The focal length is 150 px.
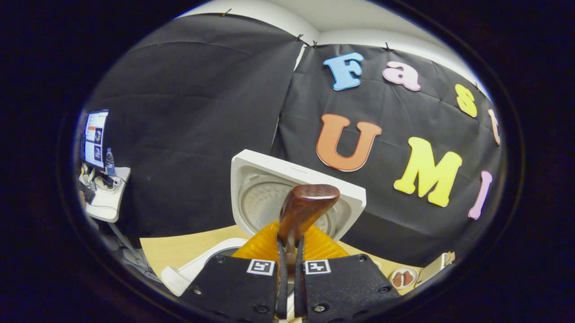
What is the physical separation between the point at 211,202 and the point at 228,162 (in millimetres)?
353

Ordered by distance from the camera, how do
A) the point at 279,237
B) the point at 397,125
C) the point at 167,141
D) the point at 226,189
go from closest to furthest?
the point at 279,237, the point at 397,125, the point at 167,141, the point at 226,189

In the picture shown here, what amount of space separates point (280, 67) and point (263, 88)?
0.673 feet

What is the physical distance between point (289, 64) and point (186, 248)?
114.6cm

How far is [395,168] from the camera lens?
1.775 feet

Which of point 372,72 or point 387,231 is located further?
point 372,72

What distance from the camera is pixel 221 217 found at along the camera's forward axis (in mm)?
936

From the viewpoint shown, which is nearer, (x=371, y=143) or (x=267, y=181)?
(x=267, y=181)

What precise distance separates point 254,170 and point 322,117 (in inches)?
25.51

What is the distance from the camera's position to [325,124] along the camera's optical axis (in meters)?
0.71

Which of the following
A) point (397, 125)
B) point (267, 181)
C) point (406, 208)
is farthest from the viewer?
point (397, 125)

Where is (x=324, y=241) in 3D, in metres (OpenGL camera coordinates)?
(0.028, -0.069, -0.098)

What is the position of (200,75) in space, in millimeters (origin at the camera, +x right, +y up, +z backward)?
(-520, 596, -566)

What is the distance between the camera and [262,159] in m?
0.18

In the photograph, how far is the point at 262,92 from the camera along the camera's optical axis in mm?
742

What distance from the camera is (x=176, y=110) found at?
0.59m

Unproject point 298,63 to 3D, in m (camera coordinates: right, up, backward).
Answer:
(0.064, 0.735, -0.699)

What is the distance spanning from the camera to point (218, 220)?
931 mm

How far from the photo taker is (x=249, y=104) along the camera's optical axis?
76.1cm

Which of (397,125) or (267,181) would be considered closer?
(267,181)

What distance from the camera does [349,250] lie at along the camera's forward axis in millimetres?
522

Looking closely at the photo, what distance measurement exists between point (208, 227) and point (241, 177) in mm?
1039

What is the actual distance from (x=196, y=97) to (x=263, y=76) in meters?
0.43
